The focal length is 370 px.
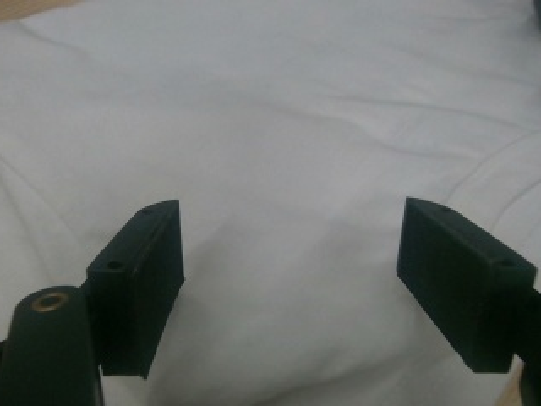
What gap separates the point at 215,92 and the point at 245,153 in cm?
3.7

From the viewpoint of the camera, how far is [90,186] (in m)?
0.136

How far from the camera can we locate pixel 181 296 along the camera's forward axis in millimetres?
118

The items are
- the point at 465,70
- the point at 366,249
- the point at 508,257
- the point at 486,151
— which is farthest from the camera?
the point at 465,70

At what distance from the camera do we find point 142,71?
0.550 feet

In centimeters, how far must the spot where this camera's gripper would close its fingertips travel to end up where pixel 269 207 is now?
2.5

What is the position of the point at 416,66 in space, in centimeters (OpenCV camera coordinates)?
(7.0, -6.5, 17.8)

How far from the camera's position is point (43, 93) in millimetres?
158

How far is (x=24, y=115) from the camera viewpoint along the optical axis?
0.498 feet

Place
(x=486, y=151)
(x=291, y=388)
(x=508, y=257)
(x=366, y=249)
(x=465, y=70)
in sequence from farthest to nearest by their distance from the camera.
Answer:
(x=465, y=70) > (x=486, y=151) > (x=366, y=249) > (x=291, y=388) > (x=508, y=257)

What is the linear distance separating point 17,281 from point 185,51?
123 millimetres

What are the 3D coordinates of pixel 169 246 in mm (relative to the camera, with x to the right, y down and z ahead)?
(-24, 10, 87)

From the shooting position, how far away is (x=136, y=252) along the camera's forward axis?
2.79 inches

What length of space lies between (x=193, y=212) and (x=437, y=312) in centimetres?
8.5

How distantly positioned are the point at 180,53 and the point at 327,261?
4.80 inches

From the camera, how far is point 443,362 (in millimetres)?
113

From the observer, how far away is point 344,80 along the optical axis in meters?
0.171

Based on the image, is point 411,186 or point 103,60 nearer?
point 411,186

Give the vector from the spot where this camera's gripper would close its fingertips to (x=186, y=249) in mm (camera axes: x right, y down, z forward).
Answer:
(-34, 10, 14)

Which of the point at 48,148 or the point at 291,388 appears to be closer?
the point at 291,388

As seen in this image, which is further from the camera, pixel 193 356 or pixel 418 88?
pixel 418 88

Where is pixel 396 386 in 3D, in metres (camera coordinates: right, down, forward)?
(0.037, 0.054, 0.109)

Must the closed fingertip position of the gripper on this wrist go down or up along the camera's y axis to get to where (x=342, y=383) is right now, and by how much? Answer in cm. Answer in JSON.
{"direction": "down", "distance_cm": 4.7}

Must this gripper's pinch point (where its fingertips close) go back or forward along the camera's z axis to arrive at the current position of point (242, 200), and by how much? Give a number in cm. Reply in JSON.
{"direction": "forward", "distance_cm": 2.4}

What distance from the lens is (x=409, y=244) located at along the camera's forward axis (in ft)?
0.315

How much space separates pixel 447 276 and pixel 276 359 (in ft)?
0.185

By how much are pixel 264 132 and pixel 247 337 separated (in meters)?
0.082
